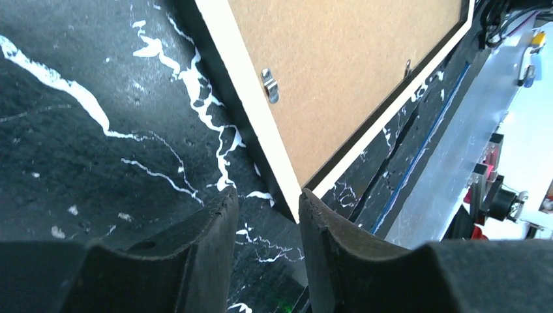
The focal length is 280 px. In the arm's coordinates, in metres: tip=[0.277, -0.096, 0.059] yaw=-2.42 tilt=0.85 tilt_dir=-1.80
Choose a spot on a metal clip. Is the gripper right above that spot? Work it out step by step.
Metal clip: pixel (269, 83)
Spot straight below the gripper: (221, 166)
Gap right in the image ≈ 0.032 m
Gap up in the image ≈ 0.049 m
Image right, in the arm's axes = (cos(yaw), sin(yaw)) = (cos(-2.42), sin(-2.42)) = (-0.751, -0.661)
Image up, in the arm's axes = (-sin(yaw), cos(yaw)) = (0.661, -0.751)
Move = gap right × image right + gap up × image up = 0.032 × (-0.751, -0.661) + 0.049 × (0.661, -0.751) = (0.008, -0.058) m
New position = tip + move = (0.277, -0.096) + (0.008, -0.058) = (0.285, -0.154) m
Length of the move = √(0.008² + (-0.058)²) = 0.059 m
Lined up (within 0.02 m)? 0.059 ≥ 0.02, so no
